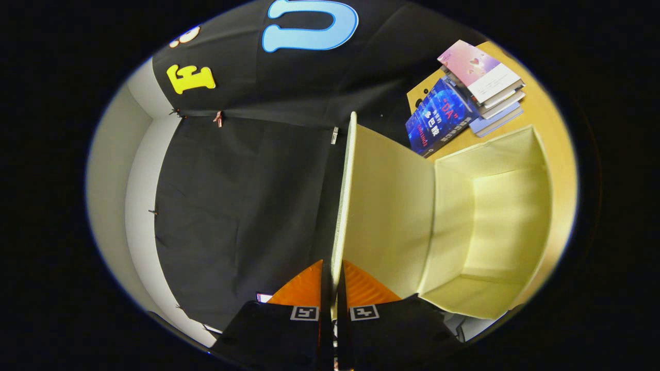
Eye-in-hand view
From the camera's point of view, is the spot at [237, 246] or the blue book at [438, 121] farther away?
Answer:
the spot at [237, 246]
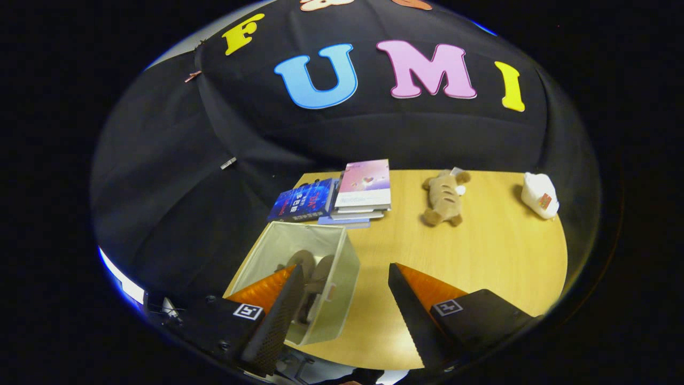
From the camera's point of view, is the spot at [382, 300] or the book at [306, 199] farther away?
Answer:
the book at [306, 199]
